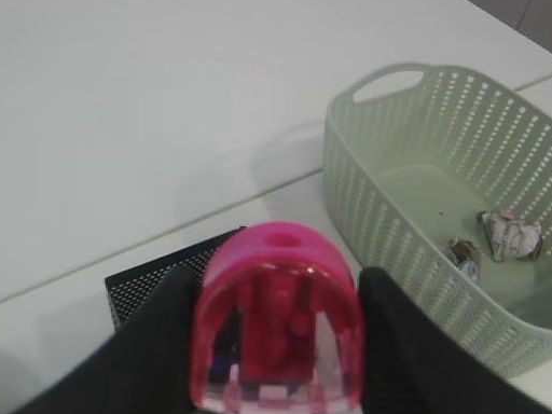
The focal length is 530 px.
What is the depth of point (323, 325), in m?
0.103
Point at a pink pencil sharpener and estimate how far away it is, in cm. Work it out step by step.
Location: (279, 330)
Edge pixels: (194, 319), (362, 323)
Span in pixels = sqrt((362 - 194)^2 + (323 - 319)^2) = 168 px
Physical span ≈ 3.3 cm
Depth = focal length * physical span / span in pixels = 530 * 3.3 / 168 = 10.4 cm
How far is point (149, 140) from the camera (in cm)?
45.9
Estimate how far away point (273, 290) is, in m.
0.101
